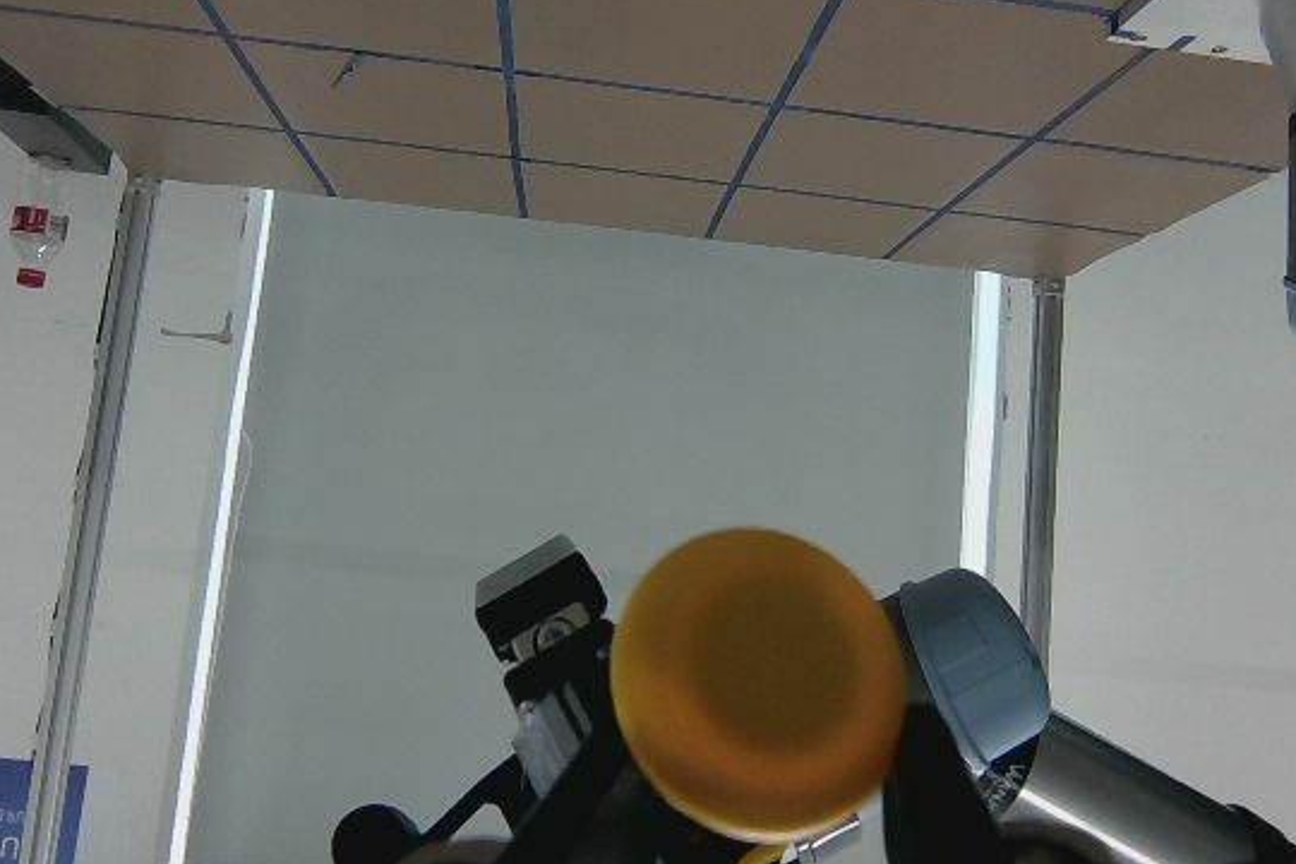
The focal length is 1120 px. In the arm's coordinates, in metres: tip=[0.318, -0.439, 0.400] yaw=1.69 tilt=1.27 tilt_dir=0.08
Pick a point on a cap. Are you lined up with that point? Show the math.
Cap: pixel (757, 666)
Spot straight below the gripper: above the picture
Offset right in the picture ≈ -0.003 m
Offset up in the picture ≈ 0.017 m, ignoring height (the point only appears below the landing spot because of the viewpoint)
Picture right, in the arm's axes = (cos(yaw), sin(yaw)) = (cos(1.69), sin(1.69)) = (-0.119, 0.993)
Picture up, in the arm's axes = (-sin(yaw), cos(yaw)) = (-0.993, -0.119)
Move = offset right × picture right + offset up × picture up = -0.003 × (-0.119, 0.993) + 0.017 × (-0.993, -0.119) = (-0.017, -0.005) m
Goal = tip + move = (0.318, -0.439) + (-0.017, -0.005) = (0.301, -0.444) m
Length of the move = √((-0.017)² + (-0.005)²) = 0.018 m
Lined up (within 0.02 m)? 0.018 < 0.02, so yes
